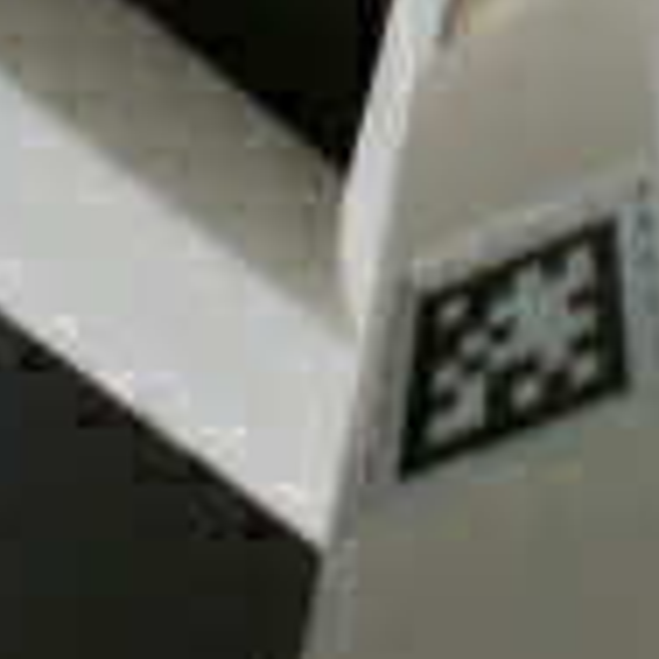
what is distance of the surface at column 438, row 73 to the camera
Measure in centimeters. About 13.9 centimeters.
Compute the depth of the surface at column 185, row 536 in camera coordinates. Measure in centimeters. About 20.9 centimeters.
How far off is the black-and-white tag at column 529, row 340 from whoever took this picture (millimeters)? About 96 millimeters.
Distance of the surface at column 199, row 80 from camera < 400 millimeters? Yes.
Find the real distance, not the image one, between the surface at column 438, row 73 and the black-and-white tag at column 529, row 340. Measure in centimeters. About 4.7 centimeters.
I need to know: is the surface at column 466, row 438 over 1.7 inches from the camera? Yes.
